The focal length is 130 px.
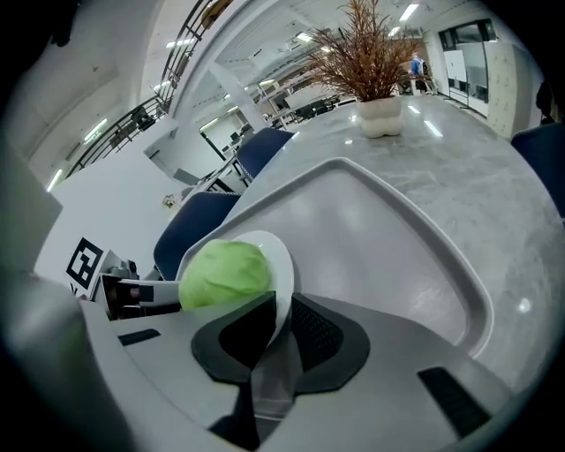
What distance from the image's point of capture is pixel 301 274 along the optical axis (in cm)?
13.2

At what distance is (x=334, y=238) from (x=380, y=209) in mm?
58

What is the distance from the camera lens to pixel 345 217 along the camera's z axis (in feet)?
0.461

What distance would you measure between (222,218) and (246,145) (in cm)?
35.5

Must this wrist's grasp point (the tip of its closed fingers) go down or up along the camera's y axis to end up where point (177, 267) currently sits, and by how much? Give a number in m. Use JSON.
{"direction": "down", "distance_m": 0.062}

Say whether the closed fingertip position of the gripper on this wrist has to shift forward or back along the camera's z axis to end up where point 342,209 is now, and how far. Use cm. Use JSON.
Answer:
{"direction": "forward", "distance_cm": 4.1}

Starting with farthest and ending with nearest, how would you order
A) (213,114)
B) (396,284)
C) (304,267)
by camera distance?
(213,114) → (304,267) → (396,284)

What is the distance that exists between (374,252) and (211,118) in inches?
266.14

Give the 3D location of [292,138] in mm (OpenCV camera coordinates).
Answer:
(41, -385, 495)

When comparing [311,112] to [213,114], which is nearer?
[311,112]

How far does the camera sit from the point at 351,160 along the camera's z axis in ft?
0.713

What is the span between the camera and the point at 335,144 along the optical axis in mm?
285

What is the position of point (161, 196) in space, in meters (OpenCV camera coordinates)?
(-2.187, -0.606, 1.891)

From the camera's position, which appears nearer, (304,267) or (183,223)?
(304,267)

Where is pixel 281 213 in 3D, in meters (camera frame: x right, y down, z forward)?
(-0.003, -0.025, 0.203)

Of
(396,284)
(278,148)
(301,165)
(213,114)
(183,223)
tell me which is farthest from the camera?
(213,114)

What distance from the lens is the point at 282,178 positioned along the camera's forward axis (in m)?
0.300

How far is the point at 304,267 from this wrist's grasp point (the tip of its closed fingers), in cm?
4.2

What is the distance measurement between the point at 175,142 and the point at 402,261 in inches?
227.20

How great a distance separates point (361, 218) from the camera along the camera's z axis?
0.422 ft

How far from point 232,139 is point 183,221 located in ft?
21.475

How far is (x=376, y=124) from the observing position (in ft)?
0.623

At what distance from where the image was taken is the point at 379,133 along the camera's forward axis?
20.4 centimetres

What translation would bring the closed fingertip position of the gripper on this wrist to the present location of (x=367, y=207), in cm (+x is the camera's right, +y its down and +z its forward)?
(9.9, -7.7, 2.3)

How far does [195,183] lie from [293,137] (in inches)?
43.28

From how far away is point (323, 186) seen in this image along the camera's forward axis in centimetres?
18.5
